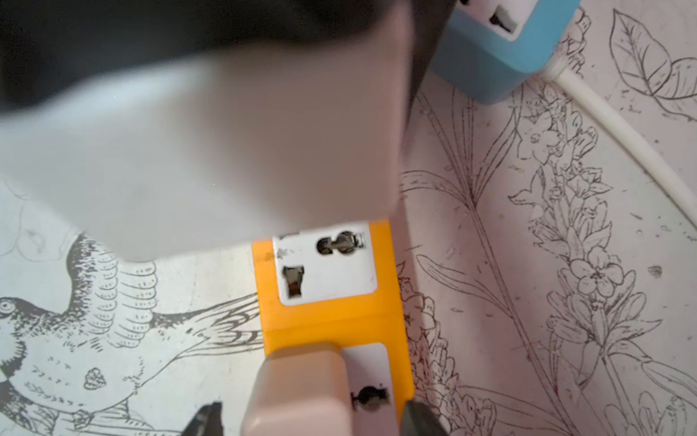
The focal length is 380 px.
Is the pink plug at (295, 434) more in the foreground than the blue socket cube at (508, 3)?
Yes.

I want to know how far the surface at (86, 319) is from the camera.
The camera is 14.9 centimetres from the surface at (86, 319).

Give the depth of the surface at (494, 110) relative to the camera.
Somewhere near 17.8 centimetres.

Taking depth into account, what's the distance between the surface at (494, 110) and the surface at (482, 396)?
About 11.6 centimetres.

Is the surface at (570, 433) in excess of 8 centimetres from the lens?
Yes.

